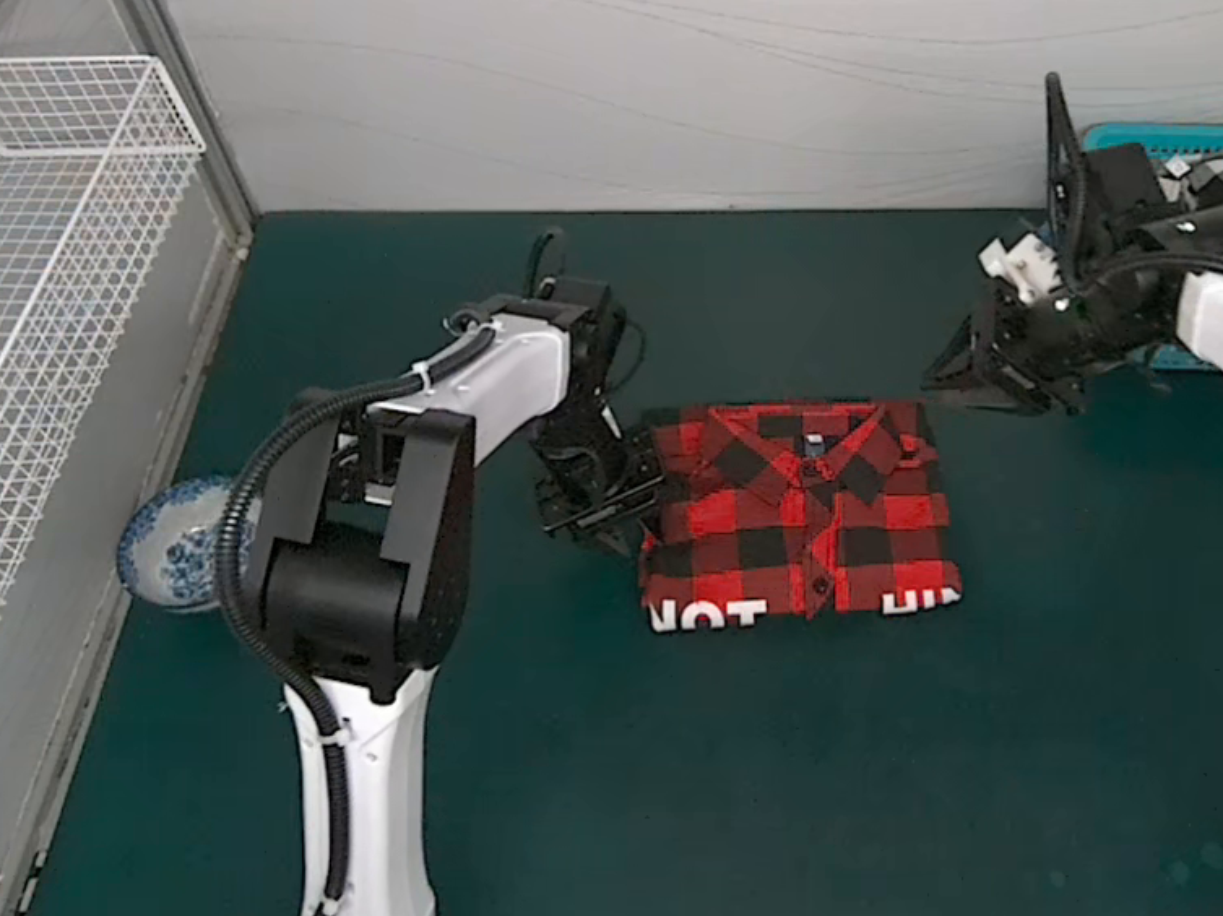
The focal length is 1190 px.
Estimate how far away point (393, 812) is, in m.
0.62
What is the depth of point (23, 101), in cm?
80.2
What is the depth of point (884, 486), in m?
1.00
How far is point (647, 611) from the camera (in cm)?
93.5
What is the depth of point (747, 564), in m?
0.96
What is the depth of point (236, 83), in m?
1.16
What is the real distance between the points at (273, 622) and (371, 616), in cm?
5.2
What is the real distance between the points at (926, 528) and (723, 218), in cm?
43.5
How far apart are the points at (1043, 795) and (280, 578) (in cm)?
57.2
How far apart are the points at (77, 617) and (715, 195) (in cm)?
69.3
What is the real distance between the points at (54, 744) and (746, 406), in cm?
60.7
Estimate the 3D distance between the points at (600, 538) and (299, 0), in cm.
56.8
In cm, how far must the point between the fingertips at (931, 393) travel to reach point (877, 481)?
12.1
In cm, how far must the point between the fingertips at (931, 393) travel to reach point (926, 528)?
12.6
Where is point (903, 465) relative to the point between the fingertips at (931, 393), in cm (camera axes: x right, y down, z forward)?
-0.8, 6.8, 11.1
